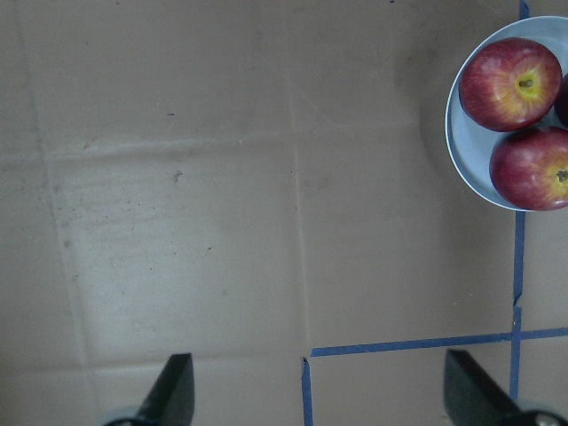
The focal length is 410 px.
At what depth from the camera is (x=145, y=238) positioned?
429 mm

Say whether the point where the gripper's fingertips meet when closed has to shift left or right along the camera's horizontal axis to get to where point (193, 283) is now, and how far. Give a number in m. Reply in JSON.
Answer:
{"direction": "left", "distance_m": 0.109}

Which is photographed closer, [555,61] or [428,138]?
[555,61]

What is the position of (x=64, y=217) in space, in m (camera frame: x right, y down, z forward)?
(-0.227, 0.004, 0.424)

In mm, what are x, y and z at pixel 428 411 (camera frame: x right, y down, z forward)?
(165, 227, 472)

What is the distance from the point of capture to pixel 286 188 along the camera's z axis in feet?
1.382

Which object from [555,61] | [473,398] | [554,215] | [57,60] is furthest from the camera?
[554,215]

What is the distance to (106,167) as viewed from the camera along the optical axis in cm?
41.5

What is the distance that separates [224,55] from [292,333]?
296 millimetres

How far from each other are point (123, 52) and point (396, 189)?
11.81 inches

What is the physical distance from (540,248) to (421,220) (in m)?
0.134

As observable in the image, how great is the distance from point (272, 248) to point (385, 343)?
16.6 cm

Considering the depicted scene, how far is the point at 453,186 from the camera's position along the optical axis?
423 millimetres

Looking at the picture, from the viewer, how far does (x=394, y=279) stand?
0.441m

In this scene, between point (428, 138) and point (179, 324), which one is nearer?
point (428, 138)

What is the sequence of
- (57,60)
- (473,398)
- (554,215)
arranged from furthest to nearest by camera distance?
(554,215) > (57,60) > (473,398)

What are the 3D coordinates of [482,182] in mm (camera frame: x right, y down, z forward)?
(197, -32, 411)

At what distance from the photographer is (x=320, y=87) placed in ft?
1.322

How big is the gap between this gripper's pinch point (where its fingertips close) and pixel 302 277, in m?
0.279

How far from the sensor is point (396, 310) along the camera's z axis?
0.448 m

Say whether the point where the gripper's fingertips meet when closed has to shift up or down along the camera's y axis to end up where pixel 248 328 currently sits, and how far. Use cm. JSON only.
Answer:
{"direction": "down", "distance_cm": 6.7}

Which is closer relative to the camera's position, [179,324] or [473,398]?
[473,398]

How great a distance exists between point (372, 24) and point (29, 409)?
552mm

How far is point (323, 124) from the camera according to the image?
41.0cm

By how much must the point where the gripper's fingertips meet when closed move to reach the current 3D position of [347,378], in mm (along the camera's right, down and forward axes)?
(58, 127, 302)

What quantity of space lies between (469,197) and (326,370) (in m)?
0.243

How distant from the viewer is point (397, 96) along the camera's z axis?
0.405m
